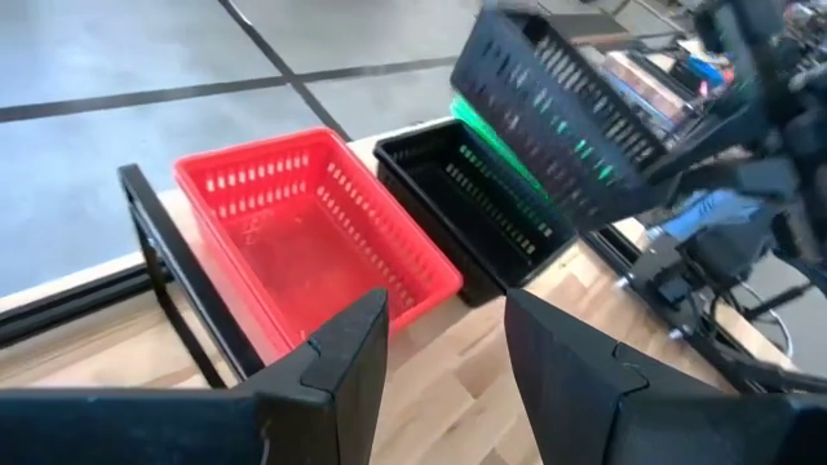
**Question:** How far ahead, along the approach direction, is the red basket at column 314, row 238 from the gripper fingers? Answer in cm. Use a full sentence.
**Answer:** The gripper's remaining advance to be level with the red basket at column 314, row 238 is 20cm.

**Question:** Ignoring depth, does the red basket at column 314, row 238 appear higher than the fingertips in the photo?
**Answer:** Yes.

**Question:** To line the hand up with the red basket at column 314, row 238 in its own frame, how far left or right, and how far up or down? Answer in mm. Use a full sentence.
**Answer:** In the gripper frame, pointing the fingers straight at the red basket at column 314, row 238 calls for a shift of 89mm left and 55mm down.

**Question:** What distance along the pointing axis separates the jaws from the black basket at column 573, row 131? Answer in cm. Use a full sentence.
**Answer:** The approach-axis offset between the TCP and the black basket at column 573, row 131 is 18cm.

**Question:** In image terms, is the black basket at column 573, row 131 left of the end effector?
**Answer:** no

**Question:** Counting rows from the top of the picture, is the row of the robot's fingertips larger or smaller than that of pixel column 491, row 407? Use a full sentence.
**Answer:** The row number is smaller for the robot's fingertips.

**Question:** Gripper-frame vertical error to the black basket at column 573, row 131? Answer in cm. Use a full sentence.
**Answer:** The up/down move of the end effector in its own frame that lines it up with the black basket at column 573, row 131 is 3cm up.

